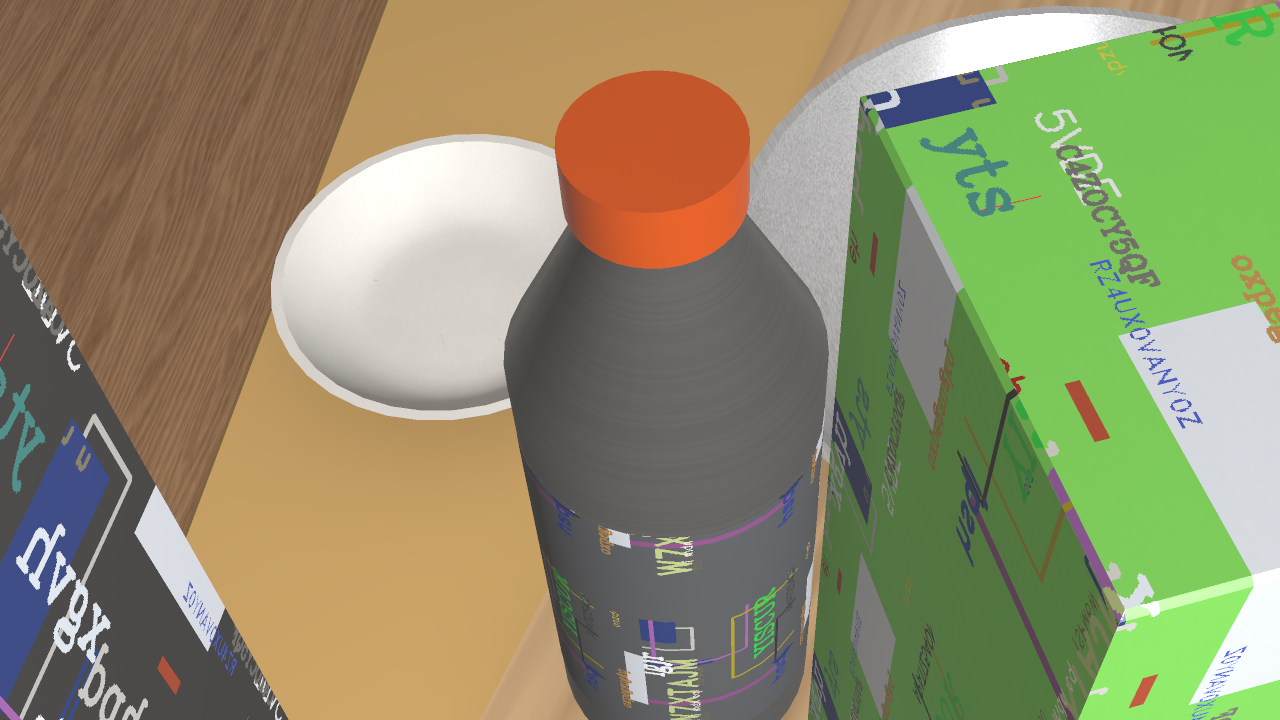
Looking at this photo, would you say the bottle near (670, 414) is nearer to the camera than the bowl near (418, 273)? True or false?
Answer:
True
Compute the depth of the spot at pixel (591, 673) in camera coordinates. (in inches) A rough figure will do. Number only.
Answer:
14
From where the camera stands, is the spot at pixel (20, 549) or the spot at pixel (554, 463) closer?
Answer:
spot at pixel (20, 549)
Can you measure the bottle near (670, 414) to the bowl near (418, 273)? (in inches) A rough figure will do. Number only.
Answer:
8
From the camera, how far is the spot at pixel (217, 289)? (in inches) A rough figure will do. Number only.
Answer:
51
